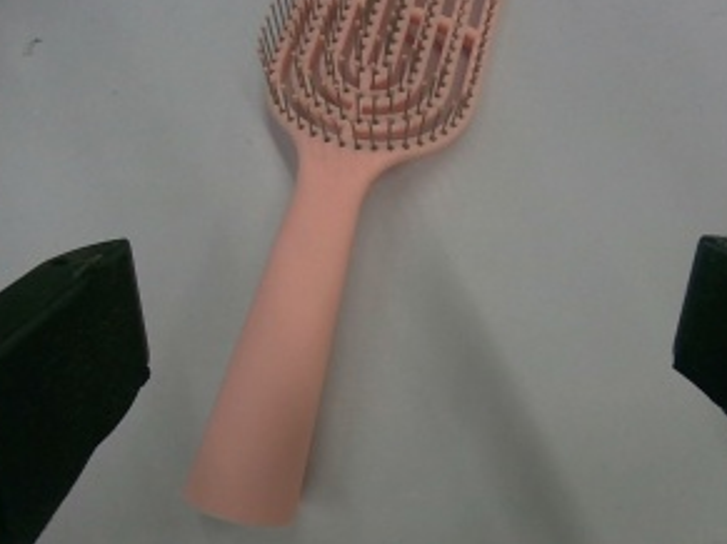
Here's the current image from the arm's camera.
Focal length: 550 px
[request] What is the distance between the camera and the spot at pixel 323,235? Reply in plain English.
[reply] In camera coordinates, the spot at pixel 323,235 has a depth of 15.5 cm.
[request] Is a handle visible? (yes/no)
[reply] Yes.
